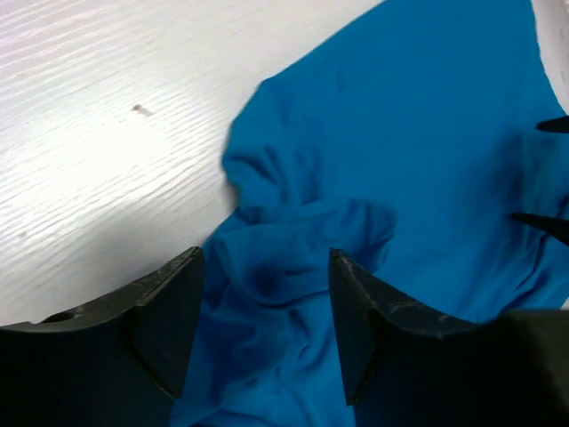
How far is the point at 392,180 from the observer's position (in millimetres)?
268

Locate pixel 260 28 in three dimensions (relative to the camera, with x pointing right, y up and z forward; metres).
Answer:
(-0.011, 0.123, 0.225)

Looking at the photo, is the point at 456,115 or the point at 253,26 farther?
the point at 456,115

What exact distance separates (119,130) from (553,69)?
428 millimetres

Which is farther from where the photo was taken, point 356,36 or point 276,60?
point 356,36

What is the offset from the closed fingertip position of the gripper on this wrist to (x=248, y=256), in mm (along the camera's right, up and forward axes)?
(-11, -5, 44)

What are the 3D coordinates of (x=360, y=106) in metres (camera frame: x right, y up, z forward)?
(0.061, 0.081, 0.256)

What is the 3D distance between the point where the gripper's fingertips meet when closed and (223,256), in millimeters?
43

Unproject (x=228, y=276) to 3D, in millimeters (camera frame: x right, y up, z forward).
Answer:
(-27, -32, 191)

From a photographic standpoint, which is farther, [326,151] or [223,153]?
[326,151]

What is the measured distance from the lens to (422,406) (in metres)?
0.058

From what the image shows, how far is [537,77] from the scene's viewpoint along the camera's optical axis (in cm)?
34.7

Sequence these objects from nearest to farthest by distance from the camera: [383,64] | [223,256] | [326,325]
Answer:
1. [223,256]
2. [326,325]
3. [383,64]

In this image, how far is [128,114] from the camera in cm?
19.3

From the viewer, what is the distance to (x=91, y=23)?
18.5cm

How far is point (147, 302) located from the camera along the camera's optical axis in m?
0.087

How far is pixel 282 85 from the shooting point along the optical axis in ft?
0.744

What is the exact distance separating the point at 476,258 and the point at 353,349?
0.872ft

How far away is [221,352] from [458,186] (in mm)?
238

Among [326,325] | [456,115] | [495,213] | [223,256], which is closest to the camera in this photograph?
[223,256]

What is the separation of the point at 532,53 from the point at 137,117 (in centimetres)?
37.9

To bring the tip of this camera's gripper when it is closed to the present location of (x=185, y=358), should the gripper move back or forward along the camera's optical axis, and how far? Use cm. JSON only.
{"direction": "back", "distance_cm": 3.0}

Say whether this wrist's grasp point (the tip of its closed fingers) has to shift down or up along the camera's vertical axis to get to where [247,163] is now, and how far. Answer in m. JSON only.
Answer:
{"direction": "up", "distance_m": 0.048}

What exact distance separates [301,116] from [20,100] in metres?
0.157

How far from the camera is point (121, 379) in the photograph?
7.2 centimetres

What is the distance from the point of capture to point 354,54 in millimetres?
254

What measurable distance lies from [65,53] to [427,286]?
0.960 feet
